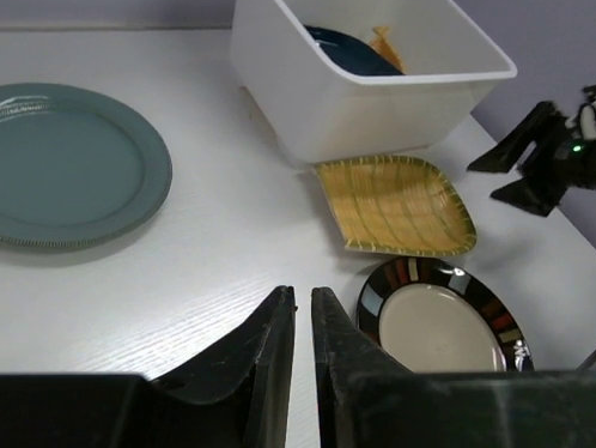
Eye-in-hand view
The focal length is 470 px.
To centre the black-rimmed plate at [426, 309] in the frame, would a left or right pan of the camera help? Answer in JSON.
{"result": "right"}

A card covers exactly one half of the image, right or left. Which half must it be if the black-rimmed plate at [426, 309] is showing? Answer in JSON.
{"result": "left"}

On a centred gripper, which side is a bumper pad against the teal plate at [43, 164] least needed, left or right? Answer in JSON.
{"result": "right"}

